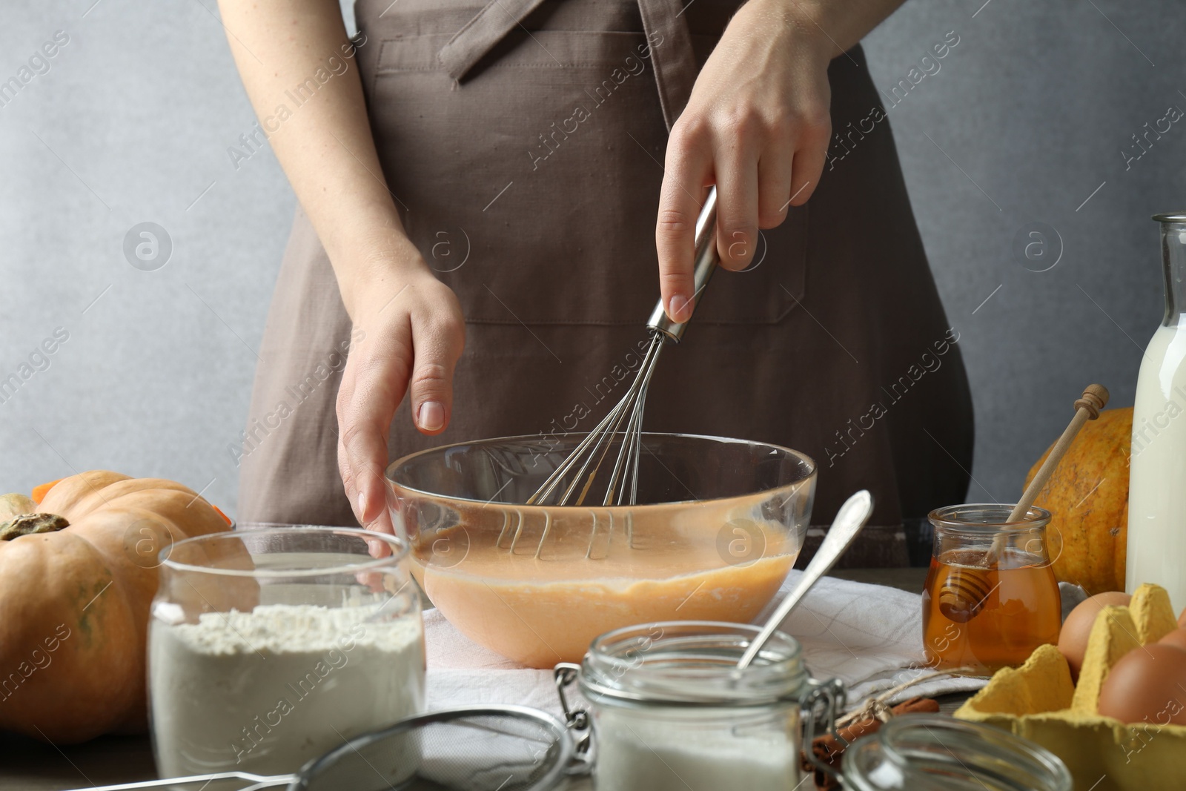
Which one is less deep in the scene, the glass bowl of flour seen at [282, 648] or the wooden honey dipper? The glass bowl of flour.
will need to grip the glass bowl of flour seen at [282, 648], how wide is it
Round it. Around 0.12 m.
how big is the wooden honey dipper lengthwise
Round it. Around 0.15 m.
What's the real length of the glass mixing bowl seen at [600, 551], longest dimension? Round it. Around 0.21 m.
